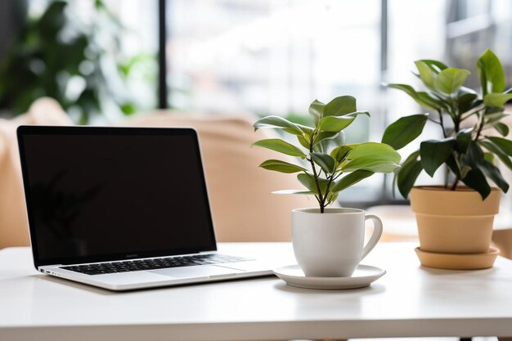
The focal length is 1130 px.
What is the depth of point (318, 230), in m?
1.488
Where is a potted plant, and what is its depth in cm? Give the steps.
Pixel: (459, 154)
Edge pixels: (452, 267), (457, 69)
Apparent span = sqrt((457 - 452)^2 + (267 - 69)^2) = 198 px
True span ≈ 29.3 cm
Distance from the camera = focal length * true span / apparent span = 1130 * 29.3 / 198 = 167.2 cm
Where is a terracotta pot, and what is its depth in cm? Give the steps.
Pixel: (454, 219)
Edge pixels: (412, 210), (491, 224)
Apparent span = sqrt((491 - 412)^2 + (224 - 210)^2) = 80 px
True span ≈ 11.8 cm
Distance from the camera = focal length * true span / apparent span = 1130 * 11.8 / 80 = 166.7 cm
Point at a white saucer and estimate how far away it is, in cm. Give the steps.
Pixel: (330, 282)
Edge pixels: (276, 275), (385, 272)
Apparent span = sqrt((385 - 276)^2 + (275 - 272)^2) = 109 px
True span ≈ 14.2 cm
Distance from the camera = focal length * true span / apparent span = 1130 * 14.2 / 109 = 147.2 cm
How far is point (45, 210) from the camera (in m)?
1.627
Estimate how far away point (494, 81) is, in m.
1.724
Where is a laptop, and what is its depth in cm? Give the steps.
Pixel: (123, 207)
Edge pixels: (22, 163), (270, 273)
Apparent span = sqrt((270 - 22)^2 + (273 - 163)^2) = 271 px
True span ≈ 40.5 cm
Distance from the camera = focal length * true span / apparent span = 1130 * 40.5 / 271 = 168.9 cm
